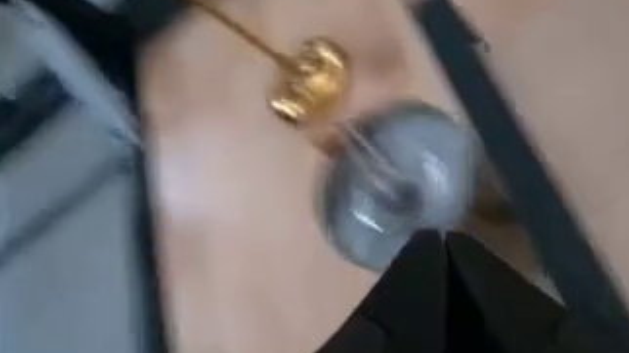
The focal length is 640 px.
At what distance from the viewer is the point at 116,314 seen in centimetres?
51.5

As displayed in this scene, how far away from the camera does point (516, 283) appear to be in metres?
0.080

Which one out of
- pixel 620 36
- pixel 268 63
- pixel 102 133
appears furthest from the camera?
pixel 102 133

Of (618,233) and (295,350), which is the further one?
(295,350)

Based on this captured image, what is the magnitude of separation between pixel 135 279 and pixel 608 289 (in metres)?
0.429

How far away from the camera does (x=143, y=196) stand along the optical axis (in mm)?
527

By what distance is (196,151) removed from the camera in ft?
1.652

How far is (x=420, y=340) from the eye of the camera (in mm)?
67

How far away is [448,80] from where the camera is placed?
15.4 cm

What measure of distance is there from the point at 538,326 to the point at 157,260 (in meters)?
0.447

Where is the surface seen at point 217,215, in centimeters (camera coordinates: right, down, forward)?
(-6.7, 2.7, 46.3)

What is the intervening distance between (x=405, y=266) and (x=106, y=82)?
0.546 m

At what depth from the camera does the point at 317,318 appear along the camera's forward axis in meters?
0.375

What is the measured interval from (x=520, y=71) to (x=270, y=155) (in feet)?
0.943

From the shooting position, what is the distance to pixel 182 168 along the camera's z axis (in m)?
0.507

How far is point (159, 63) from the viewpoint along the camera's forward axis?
58.4cm

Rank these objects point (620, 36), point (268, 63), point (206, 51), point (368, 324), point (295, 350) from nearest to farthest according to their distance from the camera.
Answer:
point (368, 324) < point (620, 36) < point (295, 350) < point (268, 63) < point (206, 51)

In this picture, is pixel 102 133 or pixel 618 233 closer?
pixel 618 233

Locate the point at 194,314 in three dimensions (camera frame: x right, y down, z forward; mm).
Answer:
(-79, 93, 442)

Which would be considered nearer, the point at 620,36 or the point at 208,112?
the point at 620,36

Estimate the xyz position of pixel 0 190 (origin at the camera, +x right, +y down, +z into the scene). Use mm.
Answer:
(-319, 13, 690)

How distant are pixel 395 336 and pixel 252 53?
0.454 m

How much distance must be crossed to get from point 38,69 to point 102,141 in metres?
0.155
